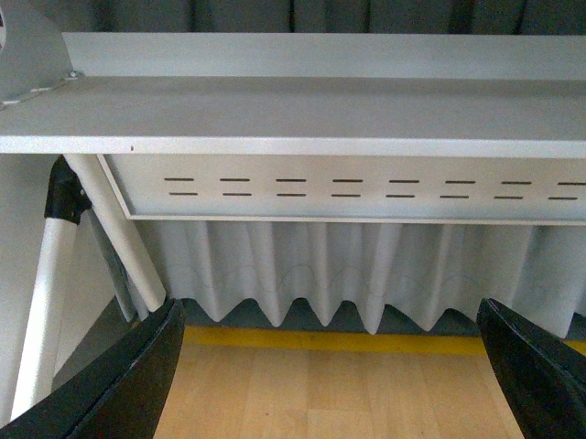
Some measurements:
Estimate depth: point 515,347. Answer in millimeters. About 83 millimeters from the camera.
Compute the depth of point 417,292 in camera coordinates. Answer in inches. 30.1 inches.
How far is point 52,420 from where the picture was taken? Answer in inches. The camera is 2.4 inches from point 52,420.
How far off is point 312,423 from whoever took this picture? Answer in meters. Depth: 0.646 meters.
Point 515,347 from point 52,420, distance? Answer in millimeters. The distance is about 94 millimeters.
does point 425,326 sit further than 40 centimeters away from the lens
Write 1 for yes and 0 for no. 1
